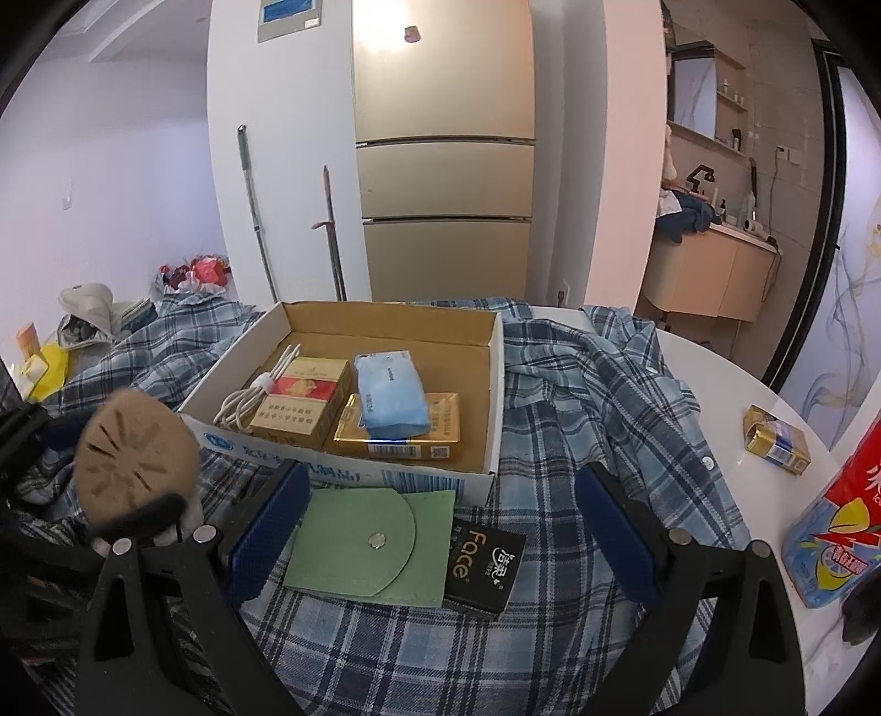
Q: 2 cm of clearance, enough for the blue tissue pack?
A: Nope.
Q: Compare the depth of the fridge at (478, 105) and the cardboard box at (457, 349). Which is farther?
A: fridge
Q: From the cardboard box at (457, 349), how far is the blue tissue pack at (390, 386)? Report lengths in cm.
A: 13.1
